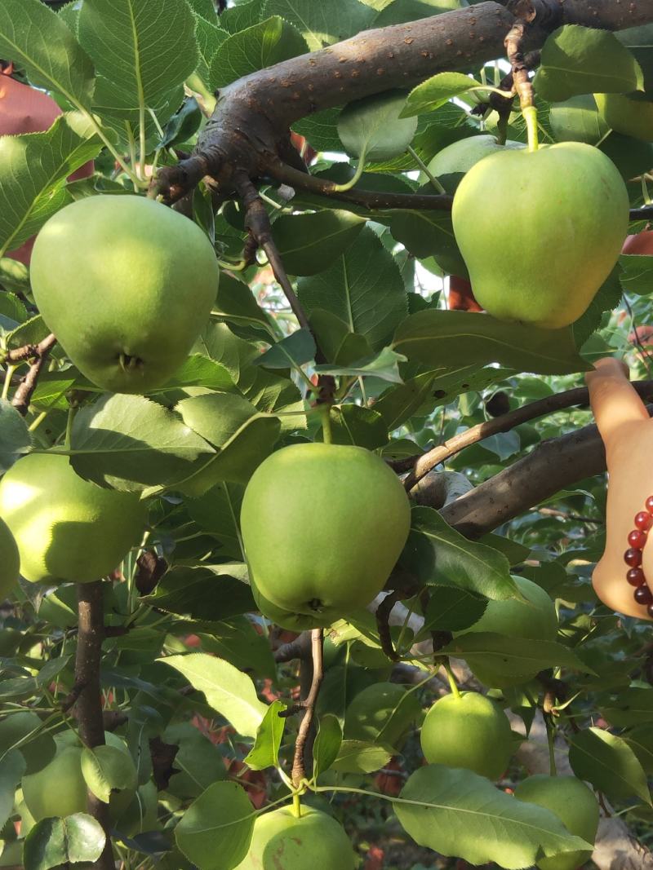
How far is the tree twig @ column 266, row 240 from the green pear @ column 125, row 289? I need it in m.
0.108
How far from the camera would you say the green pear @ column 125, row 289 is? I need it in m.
0.497
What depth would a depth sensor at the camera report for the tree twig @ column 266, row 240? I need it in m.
0.588
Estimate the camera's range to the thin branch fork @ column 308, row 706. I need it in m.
0.649
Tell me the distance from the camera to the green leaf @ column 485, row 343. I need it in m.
0.584
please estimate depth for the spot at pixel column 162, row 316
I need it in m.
0.501
